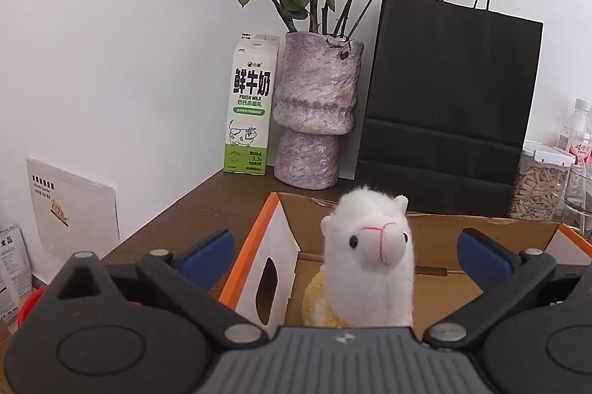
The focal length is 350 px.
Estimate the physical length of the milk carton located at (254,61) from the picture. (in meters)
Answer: Looks like 0.231 meters.
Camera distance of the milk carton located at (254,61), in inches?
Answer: Estimated at 21.1 inches.
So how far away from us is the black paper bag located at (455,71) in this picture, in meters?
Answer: It's roughly 0.501 meters from the lens.
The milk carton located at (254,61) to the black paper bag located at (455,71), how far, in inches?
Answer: Approximately 12.3 inches.
